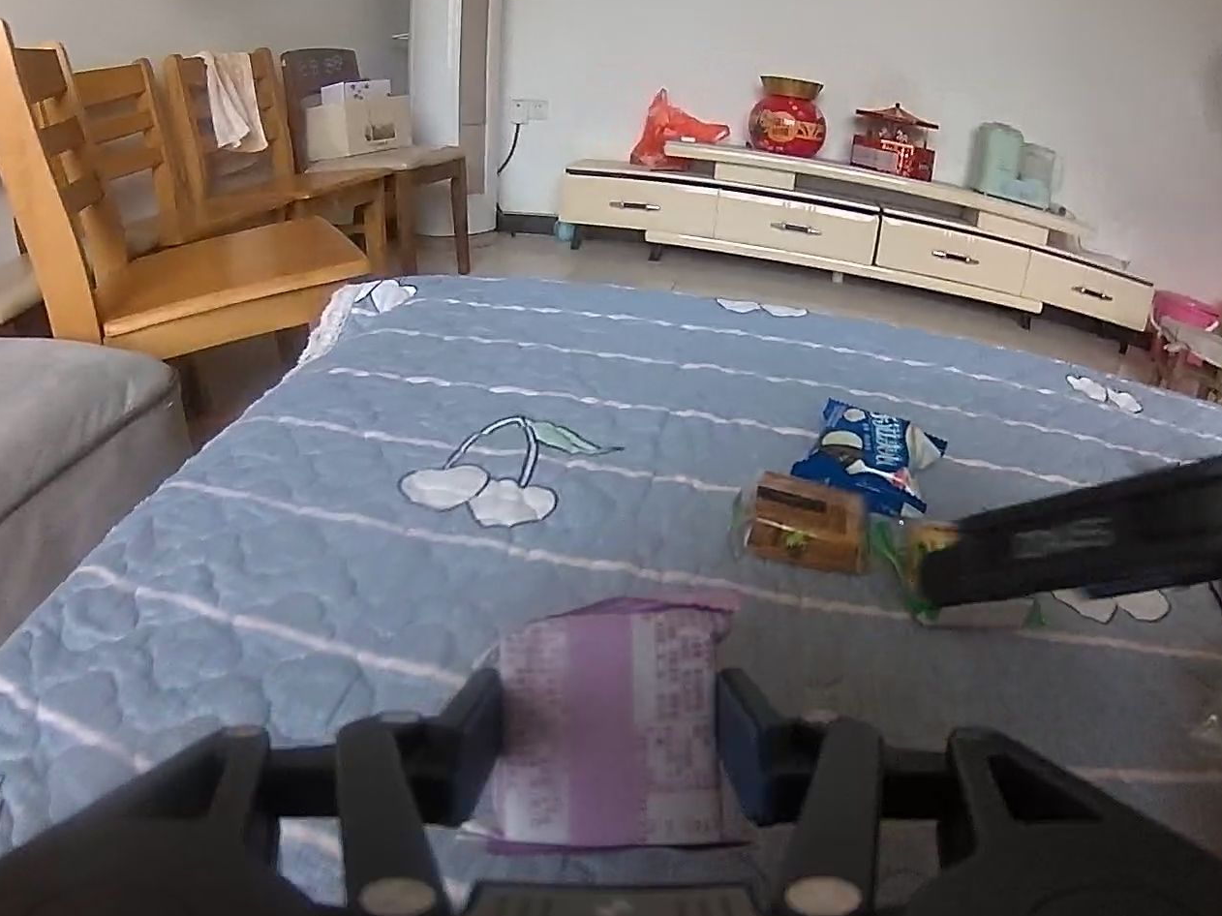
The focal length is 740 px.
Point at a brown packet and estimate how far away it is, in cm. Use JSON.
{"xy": [806, 522], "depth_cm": 28.0}
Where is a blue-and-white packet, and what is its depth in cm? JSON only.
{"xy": [873, 449], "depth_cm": 31.3}
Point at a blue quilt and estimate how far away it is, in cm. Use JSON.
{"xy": [278, 536], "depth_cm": 28.7}
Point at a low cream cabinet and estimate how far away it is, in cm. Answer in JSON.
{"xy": [810, 217], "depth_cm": 243.3}
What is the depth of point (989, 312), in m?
2.55
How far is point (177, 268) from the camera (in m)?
0.93
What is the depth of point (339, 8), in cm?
202.2
